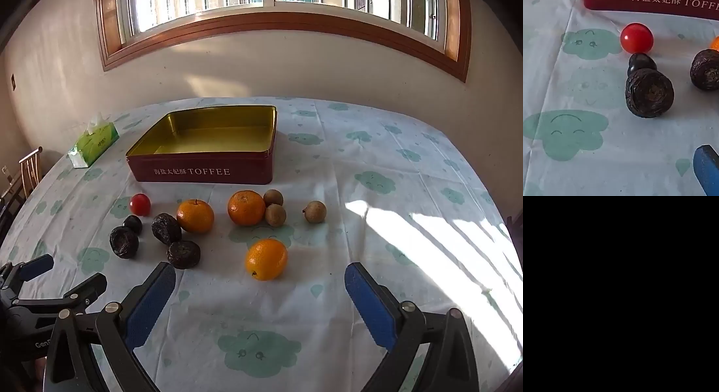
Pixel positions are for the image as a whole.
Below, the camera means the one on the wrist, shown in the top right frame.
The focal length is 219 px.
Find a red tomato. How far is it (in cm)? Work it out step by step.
Location: (636, 37)
Edges: (619, 38), (653, 38)
Size in the image = 653 - 619 = 34 px
True size: about 3.1 cm
Distance from the camera = focal length * true size / size in the image = 219 * 3.1 / 34 = 20.0 cm
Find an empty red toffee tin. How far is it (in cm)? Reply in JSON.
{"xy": [673, 5], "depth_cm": 23.0}
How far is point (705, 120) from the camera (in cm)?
16.7
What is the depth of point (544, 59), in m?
0.212
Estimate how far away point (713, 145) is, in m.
0.153
